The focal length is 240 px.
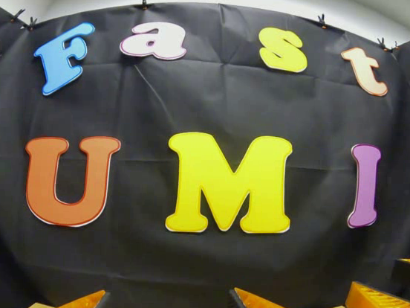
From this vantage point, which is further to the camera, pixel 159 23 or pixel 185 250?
pixel 159 23

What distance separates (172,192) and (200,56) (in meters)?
0.453

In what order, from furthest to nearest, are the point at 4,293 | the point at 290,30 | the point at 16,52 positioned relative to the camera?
the point at 290,30 > the point at 16,52 > the point at 4,293

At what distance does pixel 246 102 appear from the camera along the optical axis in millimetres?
648

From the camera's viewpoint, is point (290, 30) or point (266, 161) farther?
point (290, 30)

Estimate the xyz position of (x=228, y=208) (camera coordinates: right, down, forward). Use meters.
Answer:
(0.061, 0.151, 0.569)

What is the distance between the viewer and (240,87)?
0.656m

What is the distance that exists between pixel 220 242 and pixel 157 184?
0.735ft

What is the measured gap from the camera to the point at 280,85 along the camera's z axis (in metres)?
0.680

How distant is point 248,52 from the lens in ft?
2.266

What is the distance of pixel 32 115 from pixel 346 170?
3.043ft

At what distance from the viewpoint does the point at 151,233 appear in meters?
0.530

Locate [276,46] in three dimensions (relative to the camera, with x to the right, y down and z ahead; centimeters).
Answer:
(24.4, -41.8, 70.5)

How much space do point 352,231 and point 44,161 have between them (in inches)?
36.62

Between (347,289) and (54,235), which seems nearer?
(54,235)

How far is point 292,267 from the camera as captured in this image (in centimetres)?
56.2

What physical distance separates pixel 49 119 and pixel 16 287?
1.822 feet

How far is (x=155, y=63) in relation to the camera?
2.057 feet

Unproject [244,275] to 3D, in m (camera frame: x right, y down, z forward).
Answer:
(0.111, 0.351, 0.538)

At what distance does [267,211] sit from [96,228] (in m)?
0.437

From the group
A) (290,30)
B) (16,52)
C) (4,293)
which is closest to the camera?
(4,293)

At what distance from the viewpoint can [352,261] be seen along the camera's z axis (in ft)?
1.992

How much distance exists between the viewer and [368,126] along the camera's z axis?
0.712m
